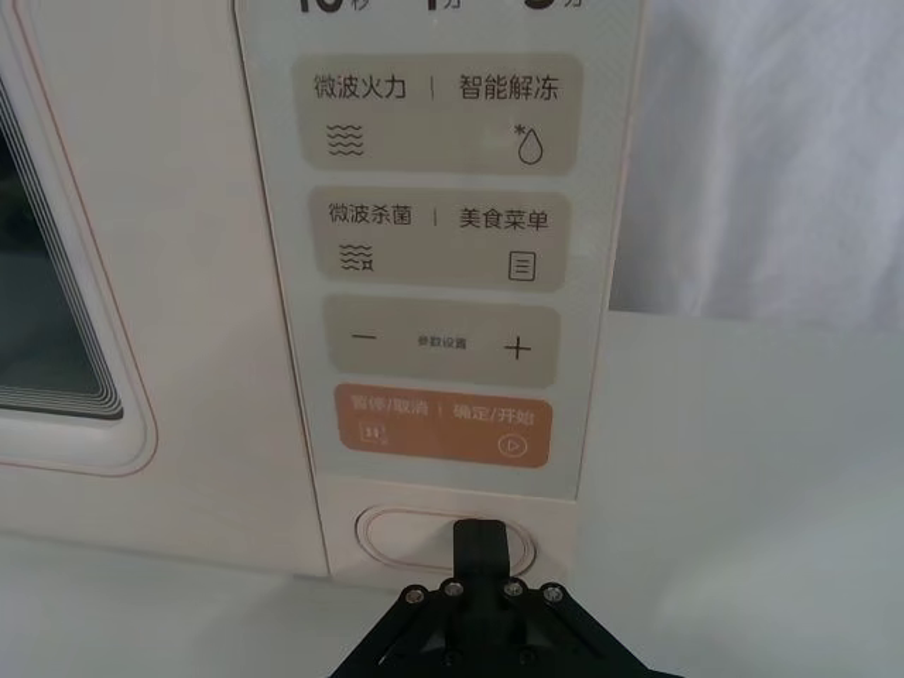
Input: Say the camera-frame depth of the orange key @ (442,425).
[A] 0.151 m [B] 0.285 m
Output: [A]
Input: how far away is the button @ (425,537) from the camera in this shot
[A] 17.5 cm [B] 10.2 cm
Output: [A]
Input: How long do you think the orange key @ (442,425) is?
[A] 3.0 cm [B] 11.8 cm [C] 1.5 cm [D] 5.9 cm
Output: [D]
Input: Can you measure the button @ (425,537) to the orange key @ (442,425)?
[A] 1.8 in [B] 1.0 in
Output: [A]
